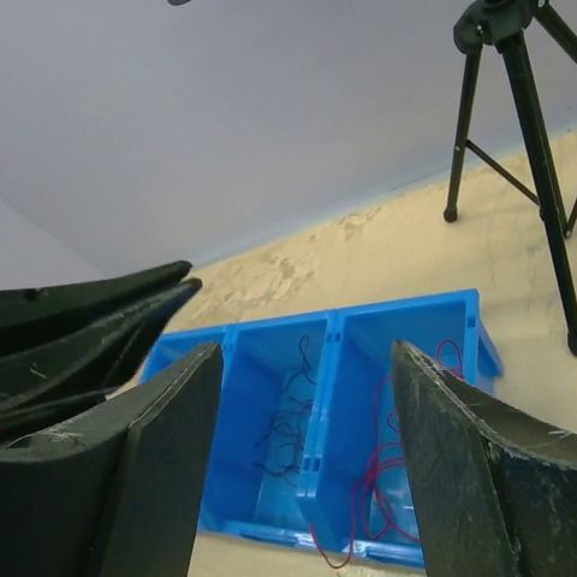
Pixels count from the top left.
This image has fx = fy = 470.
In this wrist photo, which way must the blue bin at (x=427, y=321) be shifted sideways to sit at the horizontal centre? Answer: left
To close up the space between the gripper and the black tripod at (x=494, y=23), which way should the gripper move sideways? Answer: right
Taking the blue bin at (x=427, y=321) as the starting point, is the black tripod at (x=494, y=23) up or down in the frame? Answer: up
